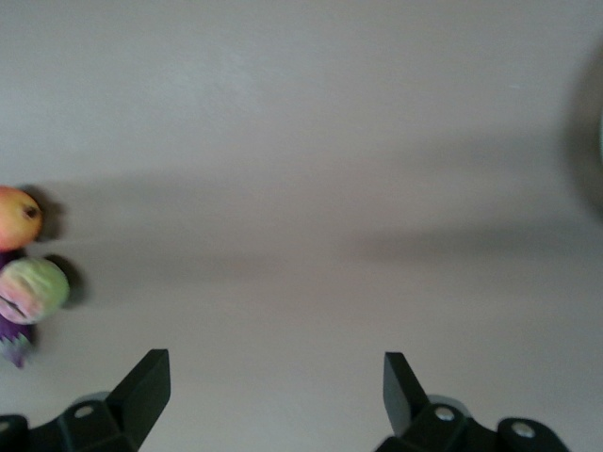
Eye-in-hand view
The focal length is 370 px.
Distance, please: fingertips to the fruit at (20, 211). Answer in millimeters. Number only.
409
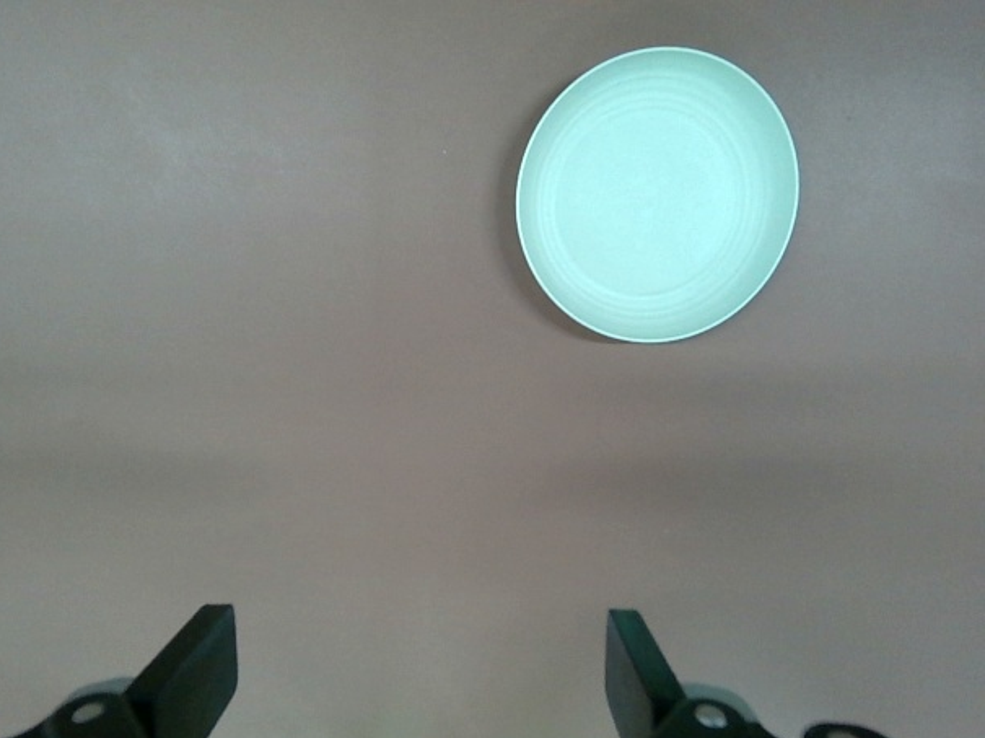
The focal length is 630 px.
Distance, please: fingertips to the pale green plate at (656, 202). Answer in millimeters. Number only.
442
